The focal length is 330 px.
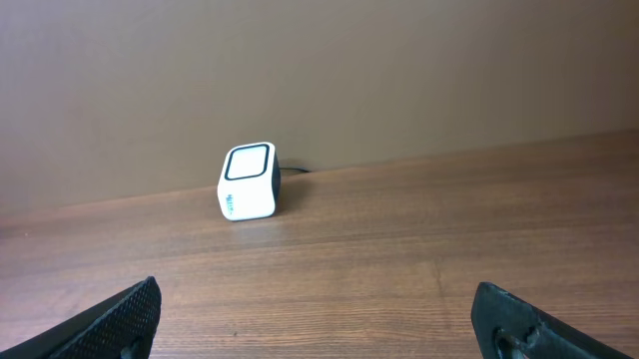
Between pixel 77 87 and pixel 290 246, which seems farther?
pixel 77 87

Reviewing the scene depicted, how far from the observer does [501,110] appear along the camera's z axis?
0.567 metres

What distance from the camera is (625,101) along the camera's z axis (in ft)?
1.781

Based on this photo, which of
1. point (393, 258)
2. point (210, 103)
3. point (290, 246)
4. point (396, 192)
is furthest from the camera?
point (210, 103)

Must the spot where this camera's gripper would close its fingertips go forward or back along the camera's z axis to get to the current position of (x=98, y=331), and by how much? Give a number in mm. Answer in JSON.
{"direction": "back", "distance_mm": 26}

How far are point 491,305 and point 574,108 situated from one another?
2.088 ft

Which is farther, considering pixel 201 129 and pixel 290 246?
pixel 201 129

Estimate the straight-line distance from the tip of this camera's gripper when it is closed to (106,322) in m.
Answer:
0.052

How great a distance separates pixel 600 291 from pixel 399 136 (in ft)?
1.234

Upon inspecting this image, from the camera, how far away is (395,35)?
1.730 ft

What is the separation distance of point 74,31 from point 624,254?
843mm

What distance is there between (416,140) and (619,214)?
306mm

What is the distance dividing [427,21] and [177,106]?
1.531 ft

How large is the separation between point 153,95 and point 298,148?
0.289 m

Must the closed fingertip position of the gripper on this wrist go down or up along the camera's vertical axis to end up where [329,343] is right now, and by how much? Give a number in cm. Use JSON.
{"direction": "down", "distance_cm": 11.5}

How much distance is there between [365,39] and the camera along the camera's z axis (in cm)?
53.3

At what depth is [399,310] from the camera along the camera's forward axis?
0.312 metres

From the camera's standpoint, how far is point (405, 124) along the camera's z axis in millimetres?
593

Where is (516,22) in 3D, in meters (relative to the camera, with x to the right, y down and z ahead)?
(0.314, -0.245, 0.504)

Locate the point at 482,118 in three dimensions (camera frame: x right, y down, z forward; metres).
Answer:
(0.297, -0.108, 0.576)

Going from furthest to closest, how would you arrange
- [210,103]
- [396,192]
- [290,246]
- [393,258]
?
[210,103] → [396,192] → [290,246] → [393,258]

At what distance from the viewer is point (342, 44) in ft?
1.772

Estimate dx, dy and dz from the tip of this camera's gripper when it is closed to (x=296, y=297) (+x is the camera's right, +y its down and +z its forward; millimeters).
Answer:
(-22, 95, 256)

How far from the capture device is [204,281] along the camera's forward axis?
0.405 metres

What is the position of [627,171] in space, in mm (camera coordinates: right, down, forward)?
(438, -10, 452)

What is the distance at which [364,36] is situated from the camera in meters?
0.532
